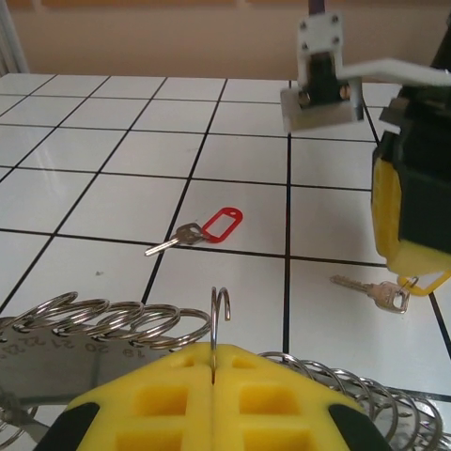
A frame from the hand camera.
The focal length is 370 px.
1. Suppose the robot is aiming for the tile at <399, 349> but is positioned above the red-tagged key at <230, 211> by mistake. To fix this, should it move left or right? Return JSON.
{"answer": "right"}
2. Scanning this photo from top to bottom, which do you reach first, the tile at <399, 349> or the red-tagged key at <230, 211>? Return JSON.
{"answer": "the red-tagged key"}
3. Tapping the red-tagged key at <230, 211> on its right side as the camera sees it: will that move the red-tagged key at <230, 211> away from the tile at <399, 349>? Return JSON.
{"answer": "yes"}
